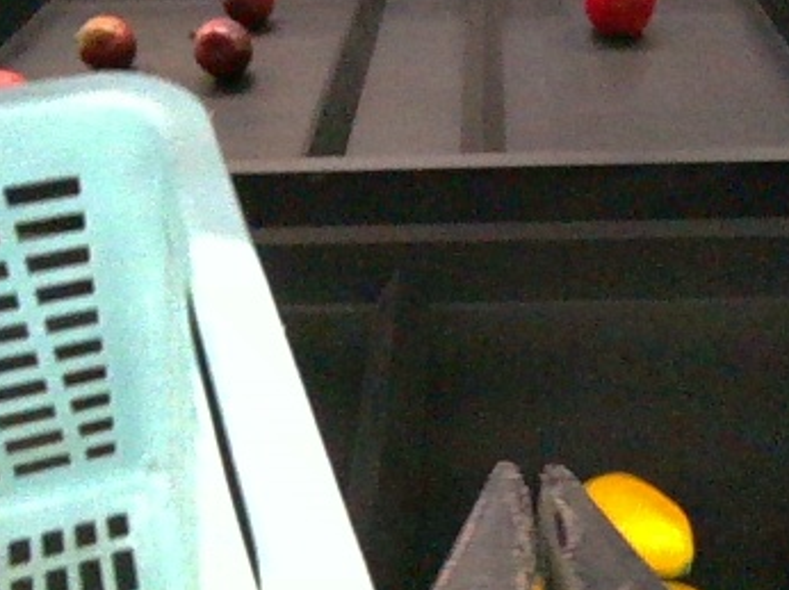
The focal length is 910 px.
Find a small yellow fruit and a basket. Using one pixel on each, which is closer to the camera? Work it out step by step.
Small yellow fruit: at (646, 518), depth: about 56.8 cm
Basket: at (33, 513), depth: about 37.9 cm
Comparison: 37.9 < 56.8
Answer: basket
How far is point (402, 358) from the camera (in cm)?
71.1
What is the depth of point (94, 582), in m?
0.371
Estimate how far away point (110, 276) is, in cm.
33.4
